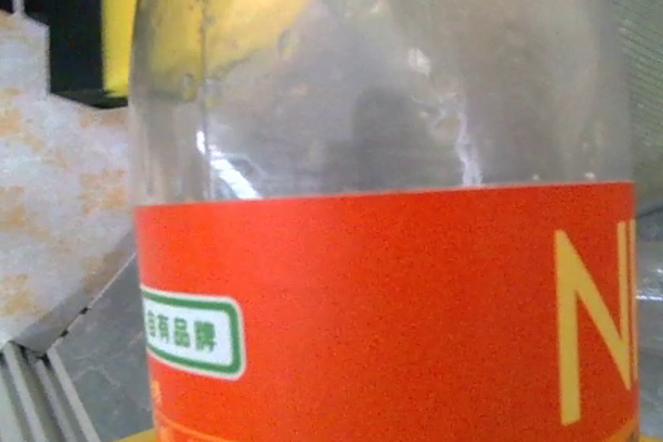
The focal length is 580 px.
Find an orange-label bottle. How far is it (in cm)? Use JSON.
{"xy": [394, 375], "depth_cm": 4.8}
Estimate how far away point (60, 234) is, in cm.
60.9
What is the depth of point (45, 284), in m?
0.616
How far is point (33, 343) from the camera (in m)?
0.623
